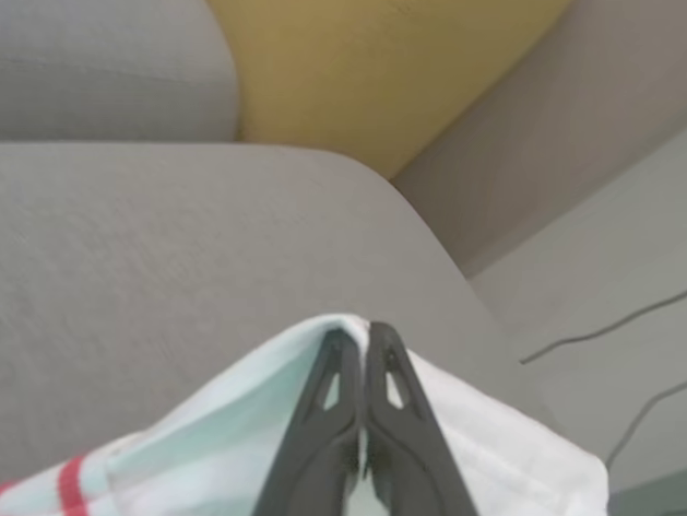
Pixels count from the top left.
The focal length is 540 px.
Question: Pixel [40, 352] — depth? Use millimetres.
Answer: 231 millimetres

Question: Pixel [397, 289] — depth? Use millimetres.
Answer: 460 millimetres

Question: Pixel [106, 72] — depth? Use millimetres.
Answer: 461 millimetres

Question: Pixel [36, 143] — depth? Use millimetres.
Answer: 315 millimetres

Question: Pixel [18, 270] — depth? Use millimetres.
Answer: 250 millimetres

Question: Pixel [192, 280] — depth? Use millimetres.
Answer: 315 millimetres

